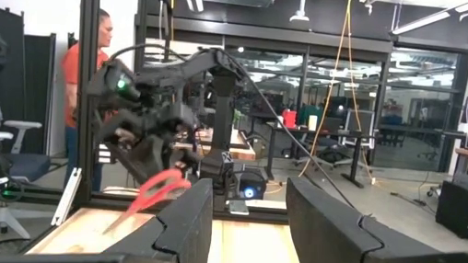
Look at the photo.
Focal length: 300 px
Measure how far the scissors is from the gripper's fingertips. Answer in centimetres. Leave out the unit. 36.2
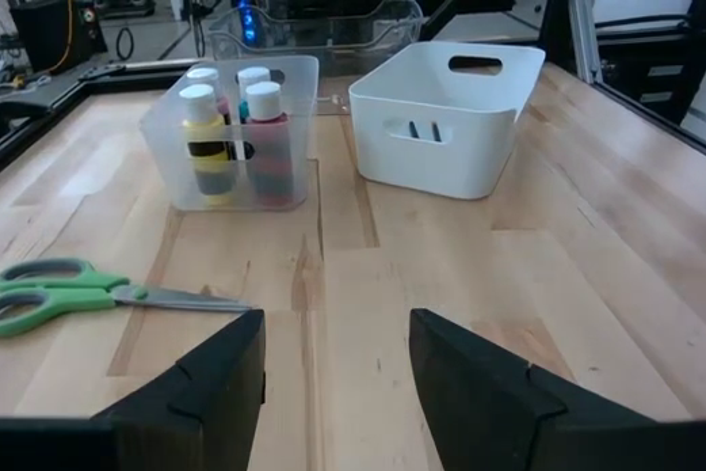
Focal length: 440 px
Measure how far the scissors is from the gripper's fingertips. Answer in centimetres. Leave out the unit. 27.8
